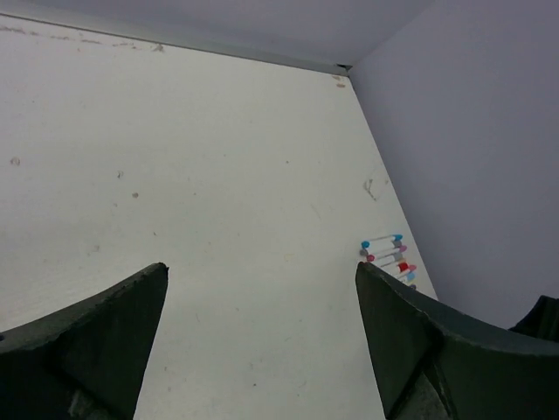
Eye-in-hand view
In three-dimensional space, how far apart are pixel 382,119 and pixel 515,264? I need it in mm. Close to 403 millimetres.
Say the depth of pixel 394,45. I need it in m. 0.731 metres or so.
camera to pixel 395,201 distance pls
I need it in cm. Depth: 71.6 centimetres.
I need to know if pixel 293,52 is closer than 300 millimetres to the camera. nope
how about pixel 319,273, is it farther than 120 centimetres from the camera nope
